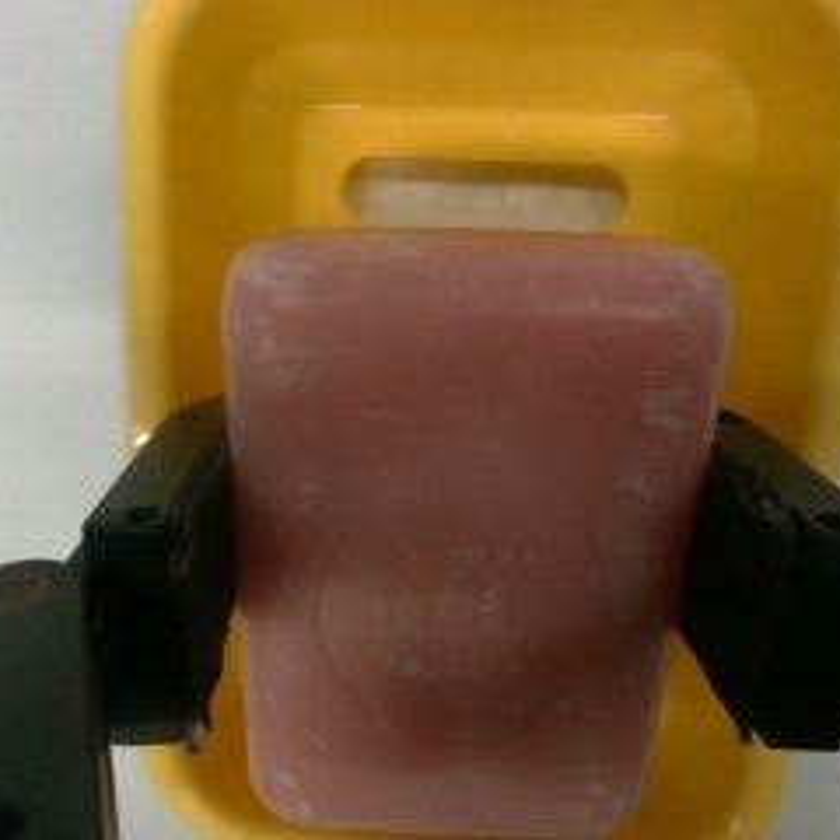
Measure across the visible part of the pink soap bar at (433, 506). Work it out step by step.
Real span ≈ 4.6 cm
Opposite edges: (236, 496), (691, 519)
Apparent span = √((691 − 236)² + (519 − 496)²) = 456 px
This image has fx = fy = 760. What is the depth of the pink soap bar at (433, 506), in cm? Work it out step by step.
Depth = focal length × real span / apparent span = 760 × 4.6 / 456 = 7.7 cm
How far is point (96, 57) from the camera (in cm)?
12.7
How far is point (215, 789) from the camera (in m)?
0.11
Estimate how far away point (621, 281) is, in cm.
6.9
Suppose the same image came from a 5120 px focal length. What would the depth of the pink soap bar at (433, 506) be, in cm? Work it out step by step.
Depth = focal length × real span / apparent span = 5120 × 4.6 / 456 = 51.6 cm
